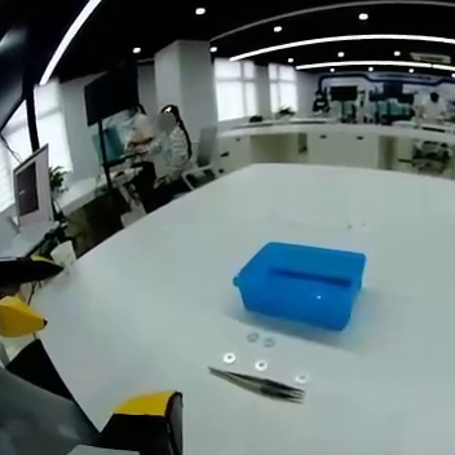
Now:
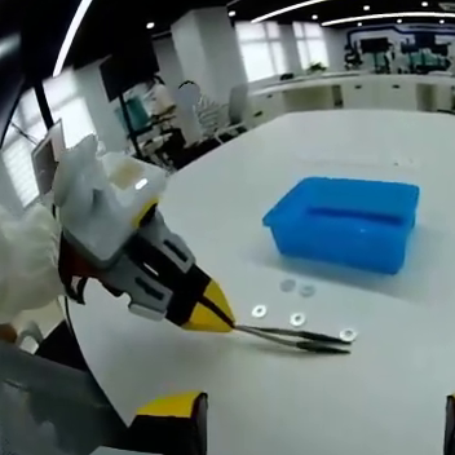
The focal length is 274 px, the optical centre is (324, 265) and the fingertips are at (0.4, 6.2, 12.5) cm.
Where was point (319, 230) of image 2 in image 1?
[280, 291]
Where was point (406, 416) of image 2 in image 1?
[356, 450]
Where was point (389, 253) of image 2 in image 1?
[338, 313]
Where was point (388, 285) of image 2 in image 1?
[337, 339]
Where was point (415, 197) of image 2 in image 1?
[362, 264]
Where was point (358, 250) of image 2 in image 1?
[312, 309]
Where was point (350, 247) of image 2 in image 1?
[306, 307]
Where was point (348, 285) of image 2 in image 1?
[303, 338]
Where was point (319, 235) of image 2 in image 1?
[280, 296]
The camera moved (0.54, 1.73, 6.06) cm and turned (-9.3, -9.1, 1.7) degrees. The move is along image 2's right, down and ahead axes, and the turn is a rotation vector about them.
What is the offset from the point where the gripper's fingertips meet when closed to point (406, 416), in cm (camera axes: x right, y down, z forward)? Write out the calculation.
Match in image 1: (356, 450)
Lens distortion: too large to triangulate
Depth by eye ~ 17.8 cm
Right of the camera ~ 6.2 cm
Down from the camera ~ 11.5 cm
Offset = (right, down, depth) - fingertips = (6.2, 11.5, 17.8) - (0.4, 6.2, 12.5) = (5.8, 5.3, 5.3) cm
Would the fingertips close on that exact spot? no
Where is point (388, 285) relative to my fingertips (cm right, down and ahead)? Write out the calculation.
Match in image 1: (337, 339)
Lens distortion: small
Corrected for the turn = (337, 339) rotated by (9.3, 9.1, -1.7) degrees = (382, 293)
Disparity in y = 293 - 285 = 8 px, too small to triangulate
Depth by eye ~ 28.0 cm
Right of the camera ~ 6.7 cm
Down from the camera ~ 2.1 cm
Offset = (right, down, depth) - fingertips = (6.7, 2.1, 28.0) - (0.4, 6.2, 12.5) = (6.3, -4.1, 15.5) cm
Would the fingertips close on that exact spot? no
